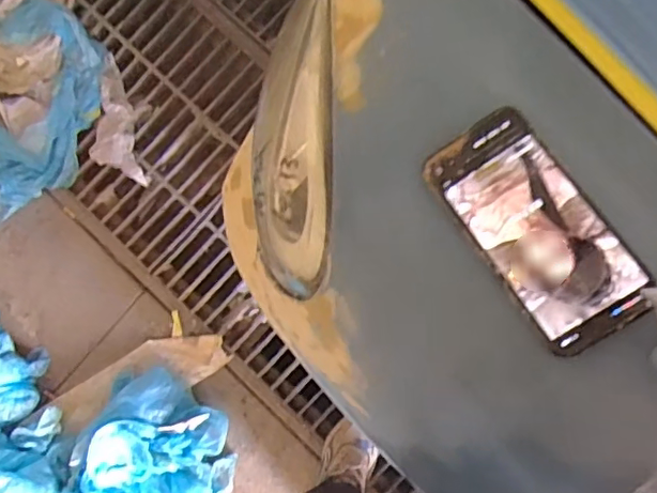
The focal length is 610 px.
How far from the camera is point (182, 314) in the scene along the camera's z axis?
1367mm

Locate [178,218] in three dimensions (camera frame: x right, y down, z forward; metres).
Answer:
(-0.355, -0.065, 1.415)

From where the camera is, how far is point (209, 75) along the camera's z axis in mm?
1443

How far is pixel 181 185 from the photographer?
1414 mm

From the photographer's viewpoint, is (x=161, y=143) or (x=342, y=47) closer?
(x=342, y=47)

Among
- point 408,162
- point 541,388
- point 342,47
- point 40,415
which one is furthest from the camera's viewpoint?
point 40,415

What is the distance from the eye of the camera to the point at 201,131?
1.414 metres

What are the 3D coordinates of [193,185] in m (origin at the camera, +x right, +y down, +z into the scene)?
(-0.320, -0.143, 1.424)

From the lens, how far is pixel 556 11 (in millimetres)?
444

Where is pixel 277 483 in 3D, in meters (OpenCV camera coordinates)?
(-0.116, 0.539, 1.339)

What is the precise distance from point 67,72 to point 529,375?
133.2cm

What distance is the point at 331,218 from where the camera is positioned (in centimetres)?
47.3

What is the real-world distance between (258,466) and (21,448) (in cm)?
52.2

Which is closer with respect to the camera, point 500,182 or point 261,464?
point 500,182

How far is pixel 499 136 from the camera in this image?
1.399ft

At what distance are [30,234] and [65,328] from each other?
23.2cm

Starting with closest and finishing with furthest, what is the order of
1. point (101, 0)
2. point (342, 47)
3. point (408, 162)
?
point (408, 162)
point (342, 47)
point (101, 0)

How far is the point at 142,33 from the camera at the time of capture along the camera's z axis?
1.442m

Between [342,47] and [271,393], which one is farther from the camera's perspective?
[271,393]

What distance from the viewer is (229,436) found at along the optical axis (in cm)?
133.3

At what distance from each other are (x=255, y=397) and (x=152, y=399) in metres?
0.226

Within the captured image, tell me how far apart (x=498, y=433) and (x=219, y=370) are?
39.37 inches

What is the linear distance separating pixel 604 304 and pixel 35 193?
133.7 cm
